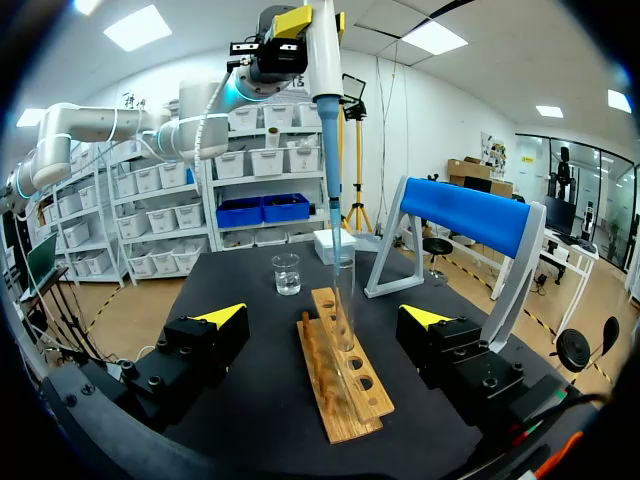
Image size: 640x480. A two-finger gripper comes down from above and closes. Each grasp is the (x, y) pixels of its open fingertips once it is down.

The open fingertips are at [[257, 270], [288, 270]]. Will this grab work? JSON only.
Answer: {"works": false, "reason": "slips"}

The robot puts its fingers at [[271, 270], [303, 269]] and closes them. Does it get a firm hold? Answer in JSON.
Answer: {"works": true}

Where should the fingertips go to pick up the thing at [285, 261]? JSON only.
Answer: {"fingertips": [[269, 272], [304, 268]]}

